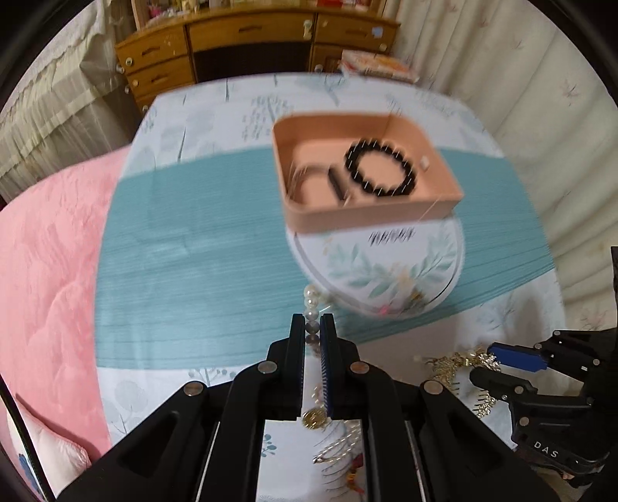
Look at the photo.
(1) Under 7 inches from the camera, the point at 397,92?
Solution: no
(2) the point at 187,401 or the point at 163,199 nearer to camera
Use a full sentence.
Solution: Measured from the camera, the closer of the point at 187,401 and the point at 163,199 is the point at 187,401.
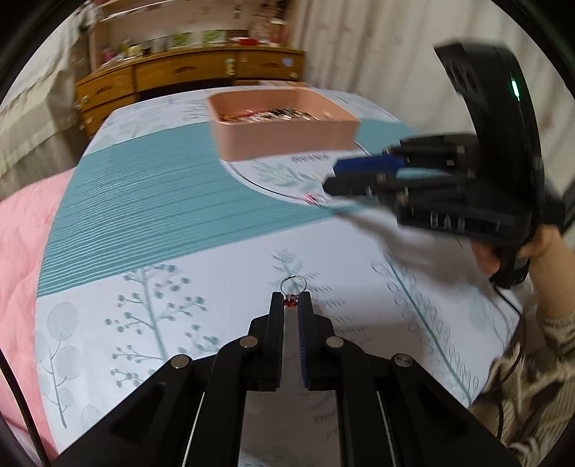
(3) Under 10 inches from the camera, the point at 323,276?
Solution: yes
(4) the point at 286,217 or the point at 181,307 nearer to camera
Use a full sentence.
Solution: Measured from the camera, the closer of the point at 286,217 and the point at 181,307 is the point at 181,307.
